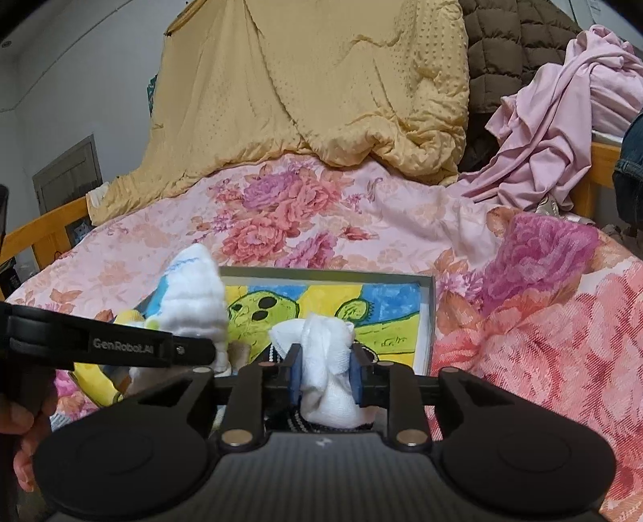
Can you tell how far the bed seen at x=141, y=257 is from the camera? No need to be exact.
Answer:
approx. 20 inches
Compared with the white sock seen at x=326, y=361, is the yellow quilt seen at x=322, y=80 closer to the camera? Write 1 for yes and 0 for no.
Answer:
0
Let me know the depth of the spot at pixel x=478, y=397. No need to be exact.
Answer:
approx. 3 inches
